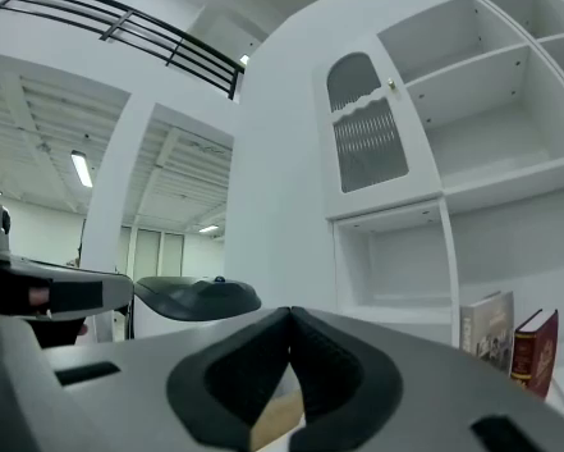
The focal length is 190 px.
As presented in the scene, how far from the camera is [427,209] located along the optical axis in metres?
0.377

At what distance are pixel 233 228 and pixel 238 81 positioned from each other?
214.0cm

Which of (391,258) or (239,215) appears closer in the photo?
(391,258)

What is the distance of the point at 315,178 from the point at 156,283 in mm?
869

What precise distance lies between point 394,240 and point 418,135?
0.373 meters

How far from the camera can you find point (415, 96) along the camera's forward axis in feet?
1.382

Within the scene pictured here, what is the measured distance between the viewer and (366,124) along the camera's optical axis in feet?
1.554

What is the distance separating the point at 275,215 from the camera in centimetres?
116.1

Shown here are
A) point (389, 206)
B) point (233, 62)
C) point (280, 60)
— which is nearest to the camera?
point (389, 206)

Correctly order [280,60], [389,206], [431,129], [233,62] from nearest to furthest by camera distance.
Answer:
[389,206] < [431,129] < [280,60] < [233,62]

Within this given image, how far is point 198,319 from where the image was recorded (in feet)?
2.012

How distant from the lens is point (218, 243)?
23.336 feet

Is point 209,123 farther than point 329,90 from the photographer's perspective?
Yes

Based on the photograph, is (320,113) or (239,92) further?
(239,92)

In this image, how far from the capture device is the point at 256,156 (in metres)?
1.437

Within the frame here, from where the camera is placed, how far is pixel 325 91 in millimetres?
606

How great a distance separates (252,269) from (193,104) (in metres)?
1.598

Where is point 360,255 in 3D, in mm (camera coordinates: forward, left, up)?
(602, -254, -98)

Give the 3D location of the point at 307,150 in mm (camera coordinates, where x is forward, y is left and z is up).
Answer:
(1032, -143, 425)

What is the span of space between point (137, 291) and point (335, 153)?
0.899 metres

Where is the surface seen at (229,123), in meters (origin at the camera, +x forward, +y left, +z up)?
(1.823, 0.556, 1.058)

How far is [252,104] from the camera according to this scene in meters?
1.684

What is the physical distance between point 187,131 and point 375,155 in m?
1.884
